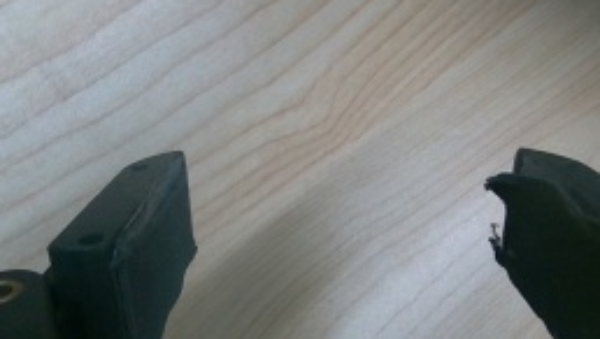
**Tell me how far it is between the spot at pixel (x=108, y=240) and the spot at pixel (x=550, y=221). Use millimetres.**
approx. 74 millimetres

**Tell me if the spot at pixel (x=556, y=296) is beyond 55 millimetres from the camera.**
yes

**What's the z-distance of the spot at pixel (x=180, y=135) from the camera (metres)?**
approx. 0.145 metres

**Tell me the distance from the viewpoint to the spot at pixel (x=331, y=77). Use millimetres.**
approx. 160 millimetres

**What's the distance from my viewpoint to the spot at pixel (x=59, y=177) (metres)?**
approx. 0.136 metres

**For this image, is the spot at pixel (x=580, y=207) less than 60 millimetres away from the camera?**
no

